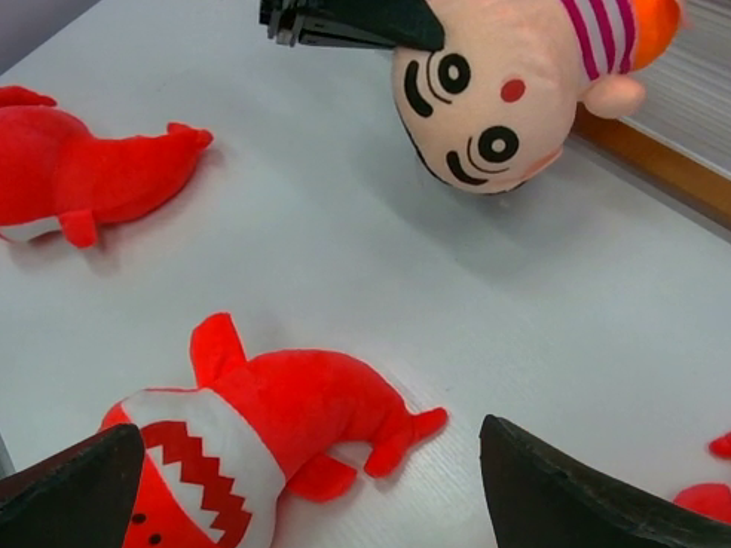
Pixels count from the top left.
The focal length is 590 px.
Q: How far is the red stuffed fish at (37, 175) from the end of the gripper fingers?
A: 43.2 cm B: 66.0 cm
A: A
